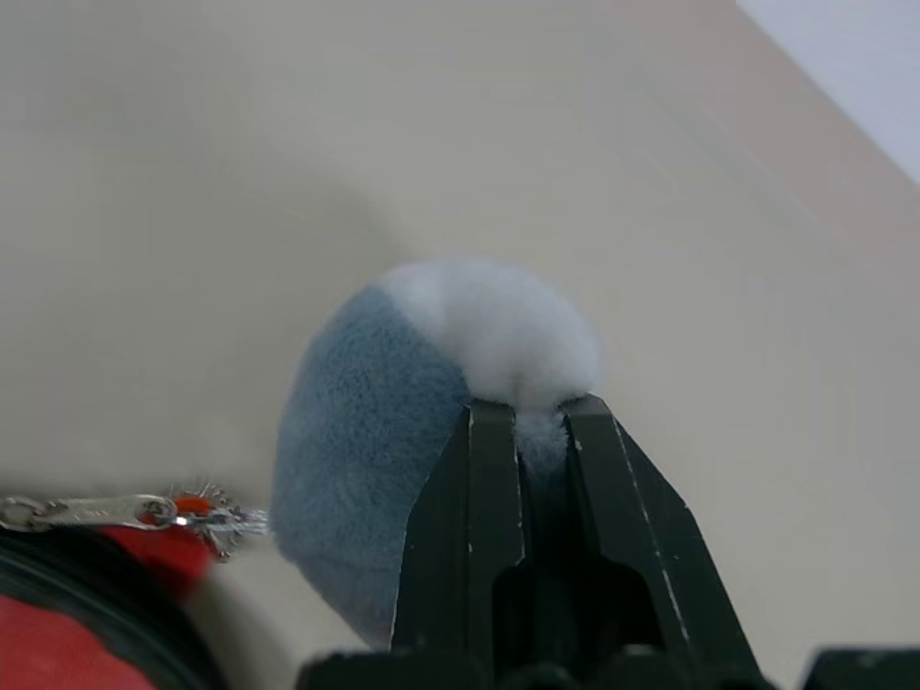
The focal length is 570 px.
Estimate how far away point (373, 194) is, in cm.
19.2
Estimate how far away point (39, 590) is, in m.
0.132
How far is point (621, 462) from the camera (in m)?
0.074
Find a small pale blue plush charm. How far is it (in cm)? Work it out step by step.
Location: (436, 337)
Opposite edges: (279, 546), (571, 305)
Size in pixels = √((571 − 279)² + (546 − 305)²) = 379 px
Real size ≈ 7.0 cm
Depth = focal length × real size / size in pixels = 570 × 7.0 / 379 = 10.5 cm
